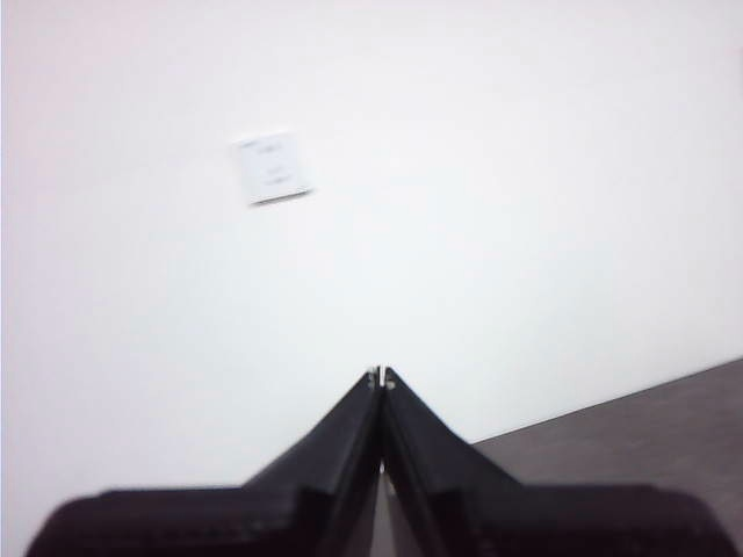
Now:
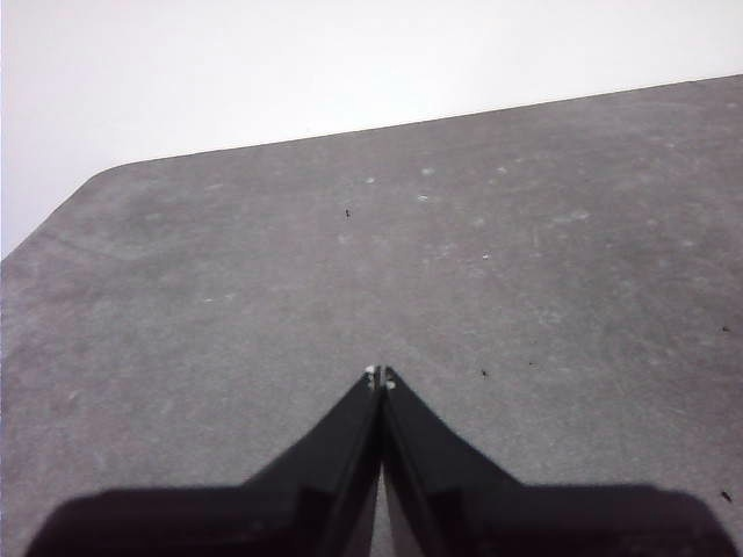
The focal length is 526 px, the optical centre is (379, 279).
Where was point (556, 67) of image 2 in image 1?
[481, 415]
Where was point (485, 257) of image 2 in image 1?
out of view
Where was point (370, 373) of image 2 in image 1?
on the gripper
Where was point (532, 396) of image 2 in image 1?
out of view
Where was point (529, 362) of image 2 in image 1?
out of view
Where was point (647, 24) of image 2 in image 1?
[544, 374]
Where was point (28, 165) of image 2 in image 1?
out of view
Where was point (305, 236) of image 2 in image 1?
out of view
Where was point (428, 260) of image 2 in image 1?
out of view
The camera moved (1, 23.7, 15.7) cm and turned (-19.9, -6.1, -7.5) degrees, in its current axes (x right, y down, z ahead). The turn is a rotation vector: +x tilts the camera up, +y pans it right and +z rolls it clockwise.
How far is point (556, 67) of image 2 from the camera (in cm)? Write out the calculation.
In image 1: (481, 415)
Lens distortion: small
With the camera's turn undone = (481, 415) rotated by (19.9, 6.1, 7.5) degrees = (530, 246)
Disparity in y = 246 - 67 = 179 px
Pixels from centre = 246 - 279 = -33 px
Depth = (focal length * move down - pixels from centre * move ahead) / disparity = (526 * 23.7 - (-33) * 15.7) / 179 = (12466.2 - (-518.1)) / 179 = 12984.3 / 179 = 72.5 cm
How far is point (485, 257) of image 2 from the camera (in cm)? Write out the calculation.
In image 1: out of view, so can't triangulate
Depth: about 41.8 cm
